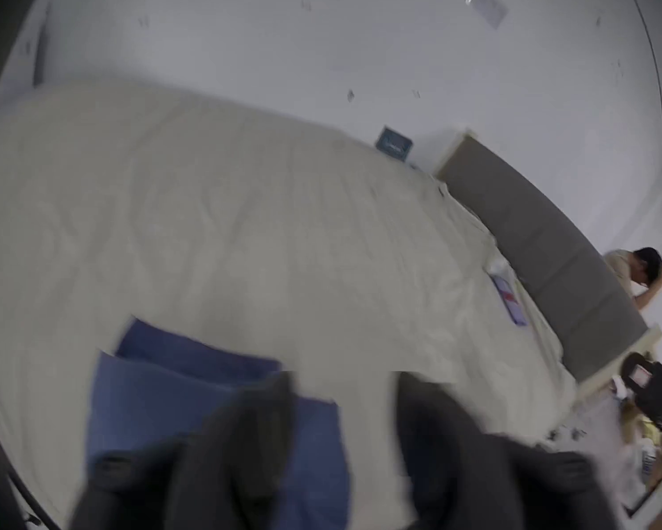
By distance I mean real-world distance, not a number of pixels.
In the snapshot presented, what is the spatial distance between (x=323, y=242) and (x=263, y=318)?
19.4 centimetres

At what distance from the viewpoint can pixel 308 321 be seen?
32.5 cm

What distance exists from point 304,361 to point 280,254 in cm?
16.9

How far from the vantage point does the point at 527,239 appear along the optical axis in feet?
2.262

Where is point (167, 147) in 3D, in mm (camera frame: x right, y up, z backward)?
(-361, 257, -440)

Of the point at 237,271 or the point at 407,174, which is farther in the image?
the point at 407,174

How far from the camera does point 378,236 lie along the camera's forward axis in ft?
1.785

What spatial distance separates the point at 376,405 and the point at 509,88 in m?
1.558

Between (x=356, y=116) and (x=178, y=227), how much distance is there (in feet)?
3.200

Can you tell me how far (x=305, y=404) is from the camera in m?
0.245

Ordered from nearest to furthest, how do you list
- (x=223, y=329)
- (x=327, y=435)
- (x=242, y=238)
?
1. (x=327, y=435)
2. (x=223, y=329)
3. (x=242, y=238)

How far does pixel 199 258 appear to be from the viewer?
31.0 cm

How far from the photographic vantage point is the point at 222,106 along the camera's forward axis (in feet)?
2.503

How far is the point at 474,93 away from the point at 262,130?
104.9cm

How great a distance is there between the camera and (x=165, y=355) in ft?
0.696

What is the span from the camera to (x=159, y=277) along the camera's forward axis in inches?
10.39

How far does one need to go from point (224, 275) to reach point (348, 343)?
18.8cm

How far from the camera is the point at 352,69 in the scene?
841 mm

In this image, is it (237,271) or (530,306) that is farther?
(530,306)

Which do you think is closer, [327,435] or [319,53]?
[327,435]

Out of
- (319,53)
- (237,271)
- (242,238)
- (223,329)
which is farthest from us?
(319,53)

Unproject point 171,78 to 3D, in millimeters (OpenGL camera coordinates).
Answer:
(-673, 767, -714)

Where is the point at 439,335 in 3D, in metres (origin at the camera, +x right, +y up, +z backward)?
(0.194, -0.128, -0.414)
